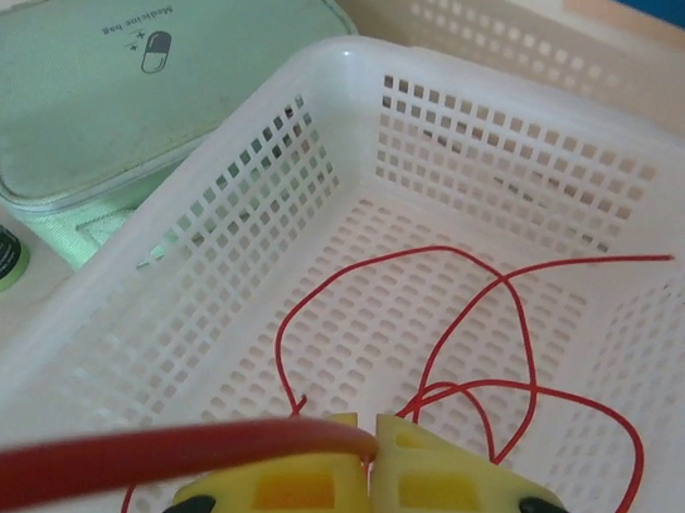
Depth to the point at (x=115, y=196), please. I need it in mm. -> approximately 295 mm
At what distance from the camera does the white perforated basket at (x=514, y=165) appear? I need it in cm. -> approximately 29.7 cm
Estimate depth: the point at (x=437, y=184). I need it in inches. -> approximately 13.3 in
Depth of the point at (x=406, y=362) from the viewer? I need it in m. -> approximately 0.297 m
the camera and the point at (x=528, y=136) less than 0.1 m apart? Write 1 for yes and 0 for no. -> 0
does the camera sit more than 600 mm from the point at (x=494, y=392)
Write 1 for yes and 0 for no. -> 0
